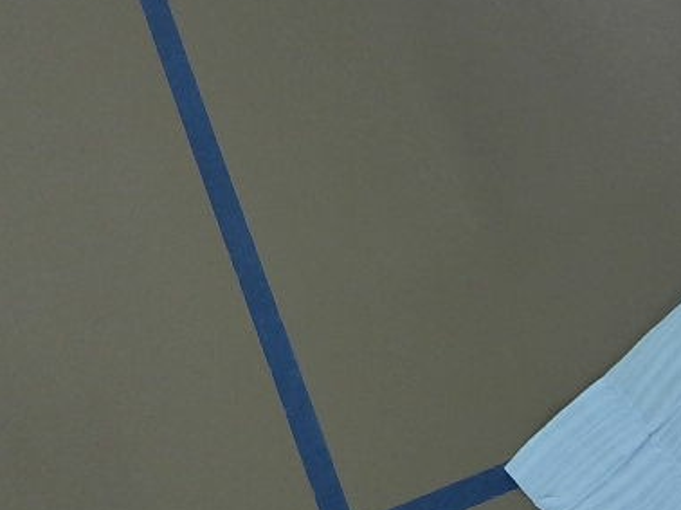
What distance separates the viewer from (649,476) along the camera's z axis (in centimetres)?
28.1

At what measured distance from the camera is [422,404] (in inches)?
11.71

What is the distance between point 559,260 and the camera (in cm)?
30.3

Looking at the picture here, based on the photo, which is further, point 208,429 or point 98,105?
point 98,105

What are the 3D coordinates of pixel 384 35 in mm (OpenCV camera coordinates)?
(17, -85, 326)

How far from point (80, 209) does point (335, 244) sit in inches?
3.73

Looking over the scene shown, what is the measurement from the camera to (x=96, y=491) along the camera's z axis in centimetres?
30.0

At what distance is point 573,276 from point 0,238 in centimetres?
21.0

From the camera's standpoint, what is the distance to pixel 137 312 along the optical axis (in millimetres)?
311

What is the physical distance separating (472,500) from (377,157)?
12.9 centimetres

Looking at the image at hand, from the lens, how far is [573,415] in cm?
29.0

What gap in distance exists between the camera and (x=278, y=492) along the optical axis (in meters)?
0.29

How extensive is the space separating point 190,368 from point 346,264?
0.219 feet

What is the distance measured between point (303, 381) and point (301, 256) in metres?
0.04

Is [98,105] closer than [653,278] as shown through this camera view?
No

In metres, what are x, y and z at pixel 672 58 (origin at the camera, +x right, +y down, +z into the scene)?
(0.129, -0.077, 0.315)

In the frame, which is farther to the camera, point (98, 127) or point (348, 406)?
point (98, 127)

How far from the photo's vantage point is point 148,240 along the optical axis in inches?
12.45

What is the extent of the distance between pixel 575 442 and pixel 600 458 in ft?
0.03

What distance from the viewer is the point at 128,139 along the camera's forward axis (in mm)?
325

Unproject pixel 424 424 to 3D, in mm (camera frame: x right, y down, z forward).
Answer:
(30, 60, 296)
